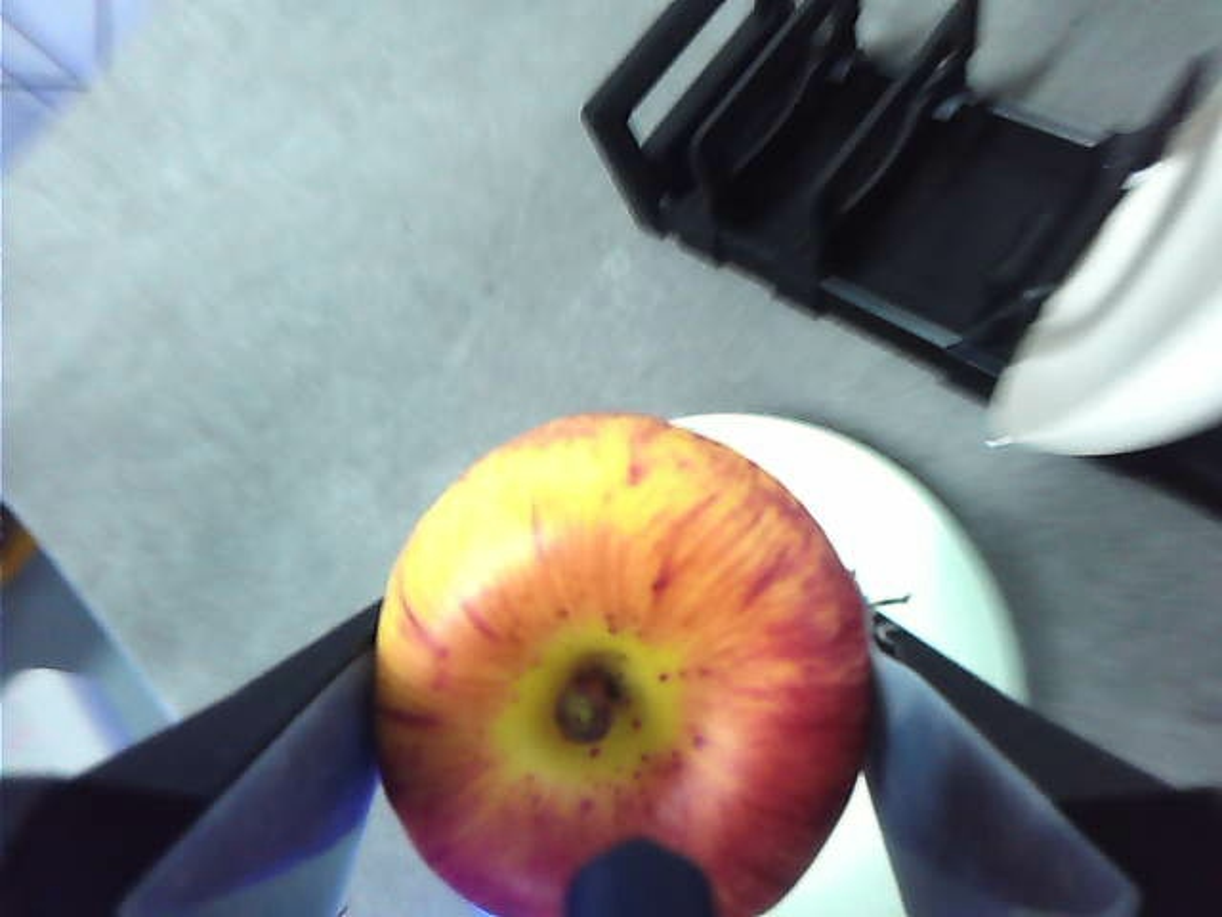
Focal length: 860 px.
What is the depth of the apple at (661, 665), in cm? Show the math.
True size ~ 6.6 cm
Edge pixels: (377, 665), (867, 665)
Size in pixels = 867 - 377 = 490 px
Distance = focal length * true size / size in pixels = 860 * 6.6 / 490 = 11.6 cm
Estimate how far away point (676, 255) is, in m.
0.405
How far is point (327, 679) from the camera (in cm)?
11.1
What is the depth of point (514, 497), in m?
0.115
